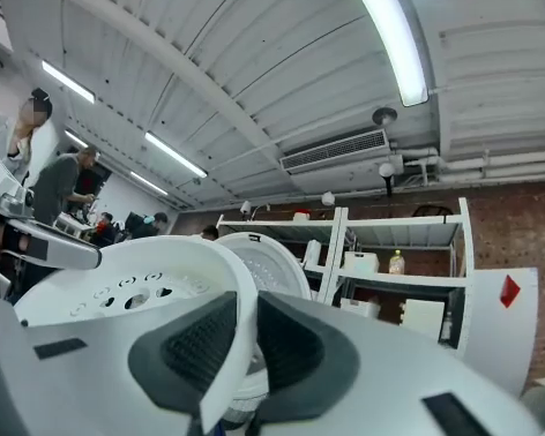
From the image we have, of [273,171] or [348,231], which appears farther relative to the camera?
[273,171]

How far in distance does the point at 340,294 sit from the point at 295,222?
0.914 meters

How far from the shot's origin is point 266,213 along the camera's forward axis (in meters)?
3.092

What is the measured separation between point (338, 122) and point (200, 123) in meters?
1.832

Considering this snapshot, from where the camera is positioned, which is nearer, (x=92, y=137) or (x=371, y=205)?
(x=371, y=205)

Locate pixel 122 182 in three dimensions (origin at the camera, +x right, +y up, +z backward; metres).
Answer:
(-4.915, 1.134, -4.423)

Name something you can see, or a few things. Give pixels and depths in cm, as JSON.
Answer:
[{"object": "tray", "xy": [133, 283], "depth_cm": 14.1}]

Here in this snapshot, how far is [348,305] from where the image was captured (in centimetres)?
126.3

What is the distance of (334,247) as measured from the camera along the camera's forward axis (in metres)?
1.426

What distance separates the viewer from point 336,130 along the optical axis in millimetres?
1781

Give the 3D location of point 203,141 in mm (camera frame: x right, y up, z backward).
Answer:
(-1081, 1237, -2484)

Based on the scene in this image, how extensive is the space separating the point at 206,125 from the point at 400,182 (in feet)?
8.484

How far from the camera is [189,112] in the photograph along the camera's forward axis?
196.0 centimetres

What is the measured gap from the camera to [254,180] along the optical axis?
3239 mm

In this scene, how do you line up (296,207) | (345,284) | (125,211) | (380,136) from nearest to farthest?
(380,136), (345,284), (296,207), (125,211)

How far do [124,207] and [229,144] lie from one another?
4.810m

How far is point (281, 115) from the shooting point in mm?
1775

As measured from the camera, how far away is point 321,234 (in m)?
1.848
